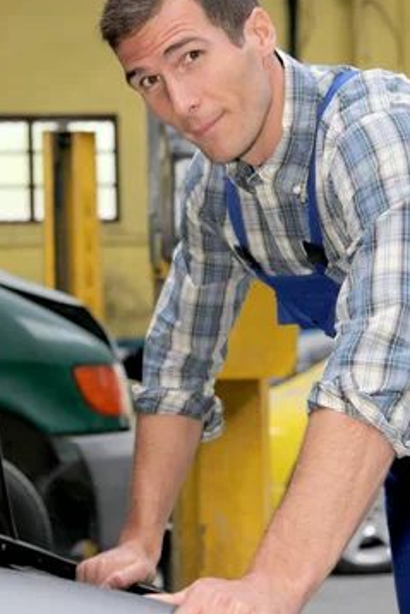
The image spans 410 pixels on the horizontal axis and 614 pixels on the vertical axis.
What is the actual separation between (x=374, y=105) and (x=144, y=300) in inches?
459

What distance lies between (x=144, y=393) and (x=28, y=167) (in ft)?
37.1

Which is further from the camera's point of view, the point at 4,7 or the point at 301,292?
the point at 4,7

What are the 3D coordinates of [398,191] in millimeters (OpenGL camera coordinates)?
(244, 146, -1724)

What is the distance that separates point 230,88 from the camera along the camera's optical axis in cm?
189

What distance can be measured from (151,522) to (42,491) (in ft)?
10.0

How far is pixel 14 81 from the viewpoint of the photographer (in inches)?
523

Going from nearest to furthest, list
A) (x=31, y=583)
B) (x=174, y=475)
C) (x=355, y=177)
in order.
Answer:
1. (x=31, y=583)
2. (x=355, y=177)
3. (x=174, y=475)

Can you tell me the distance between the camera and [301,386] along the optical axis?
7058mm

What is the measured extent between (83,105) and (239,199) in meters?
11.5

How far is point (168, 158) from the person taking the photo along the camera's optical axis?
4.67 meters

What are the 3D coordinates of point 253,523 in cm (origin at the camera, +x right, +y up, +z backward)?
(14, -62, -390)

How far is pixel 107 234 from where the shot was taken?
13431mm

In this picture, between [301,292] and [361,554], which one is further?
[361,554]

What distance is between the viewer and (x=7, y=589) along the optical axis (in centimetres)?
136

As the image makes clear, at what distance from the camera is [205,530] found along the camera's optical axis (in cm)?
398

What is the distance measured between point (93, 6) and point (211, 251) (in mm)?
11622

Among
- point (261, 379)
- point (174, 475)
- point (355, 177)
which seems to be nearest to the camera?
point (355, 177)

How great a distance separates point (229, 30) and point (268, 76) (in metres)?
0.12

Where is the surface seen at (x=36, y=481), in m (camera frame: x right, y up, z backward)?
(-0.63, -0.65, -5.10)

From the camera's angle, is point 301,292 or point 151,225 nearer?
point 301,292

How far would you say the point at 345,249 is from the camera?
77.5 inches

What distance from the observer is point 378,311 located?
164 cm
